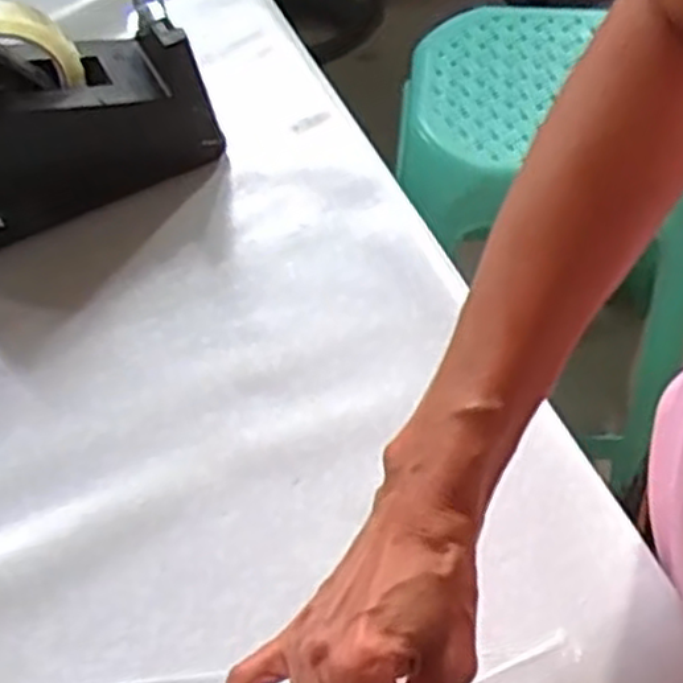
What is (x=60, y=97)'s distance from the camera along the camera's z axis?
0.546 m

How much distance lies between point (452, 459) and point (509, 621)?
0.391 feet

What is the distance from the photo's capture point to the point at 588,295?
36.9cm

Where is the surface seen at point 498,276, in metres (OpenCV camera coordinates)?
(0.064, -0.026, 0.378)

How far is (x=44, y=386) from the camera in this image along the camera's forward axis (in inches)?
21.09

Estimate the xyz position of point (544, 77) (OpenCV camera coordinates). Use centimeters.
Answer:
(22.1, -28.5, 100.8)

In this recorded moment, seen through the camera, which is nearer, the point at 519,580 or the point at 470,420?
the point at 470,420

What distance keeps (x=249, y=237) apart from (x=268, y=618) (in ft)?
0.792

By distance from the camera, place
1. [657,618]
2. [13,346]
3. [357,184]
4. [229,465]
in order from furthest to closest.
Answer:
[357,184]
[13,346]
[229,465]
[657,618]

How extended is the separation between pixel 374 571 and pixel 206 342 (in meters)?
0.230

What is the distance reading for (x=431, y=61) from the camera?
1031mm

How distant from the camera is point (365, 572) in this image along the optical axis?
0.356m

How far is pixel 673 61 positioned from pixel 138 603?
13.60 inches

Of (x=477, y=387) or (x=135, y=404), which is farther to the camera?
(x=135, y=404)

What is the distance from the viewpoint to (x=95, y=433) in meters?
0.518

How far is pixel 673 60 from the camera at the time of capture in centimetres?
35.6

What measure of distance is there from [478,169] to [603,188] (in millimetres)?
590

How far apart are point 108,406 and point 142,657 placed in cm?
14.4

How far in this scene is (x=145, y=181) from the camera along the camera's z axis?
60.8 centimetres

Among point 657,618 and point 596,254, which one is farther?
point 657,618

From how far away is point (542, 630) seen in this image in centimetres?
43.3

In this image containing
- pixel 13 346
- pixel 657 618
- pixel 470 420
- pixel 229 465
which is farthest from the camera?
pixel 13 346

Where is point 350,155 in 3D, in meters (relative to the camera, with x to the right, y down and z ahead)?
(0.007, -0.123, 0.622)
